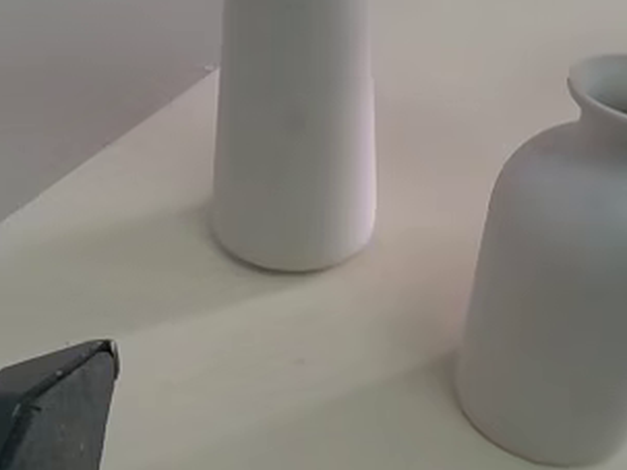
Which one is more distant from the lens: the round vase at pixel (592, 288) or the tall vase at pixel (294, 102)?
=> The tall vase
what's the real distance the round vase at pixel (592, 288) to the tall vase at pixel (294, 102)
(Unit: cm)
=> 14.6 cm
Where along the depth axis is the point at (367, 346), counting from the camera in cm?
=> 35.2 cm
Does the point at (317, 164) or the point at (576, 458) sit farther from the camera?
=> The point at (317, 164)
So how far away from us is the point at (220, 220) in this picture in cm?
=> 38.9 cm
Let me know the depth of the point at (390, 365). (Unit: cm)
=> 34.4 cm
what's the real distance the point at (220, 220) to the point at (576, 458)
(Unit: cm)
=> 19.1 cm
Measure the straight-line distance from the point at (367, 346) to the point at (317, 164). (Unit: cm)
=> 8.3 cm
